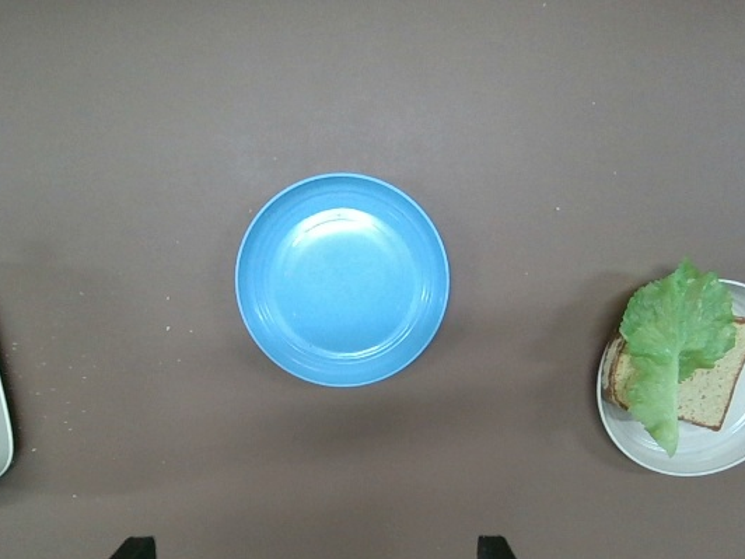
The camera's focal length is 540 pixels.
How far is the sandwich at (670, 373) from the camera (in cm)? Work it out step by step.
True span ≈ 15.3 cm
Opposite edges: (645, 426), (718, 276)
Span in the image = √((718 - 645)² + (426 - 276)²) = 167 px
Depth = focal length · true span / span in the image = 540 · 15.3 / 167 = 49.5 cm
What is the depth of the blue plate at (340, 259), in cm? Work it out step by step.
True span ≈ 19.7 cm
Opposite edges: (267, 204), (417, 355)
Span in the image = √((417 - 267)² + (355 - 204)²) = 213 px
Depth = focal length · true span / span in the image = 540 · 19.7 / 213 = 49.9 cm
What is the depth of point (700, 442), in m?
0.542
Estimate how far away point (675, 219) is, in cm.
51.1
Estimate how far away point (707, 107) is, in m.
0.491
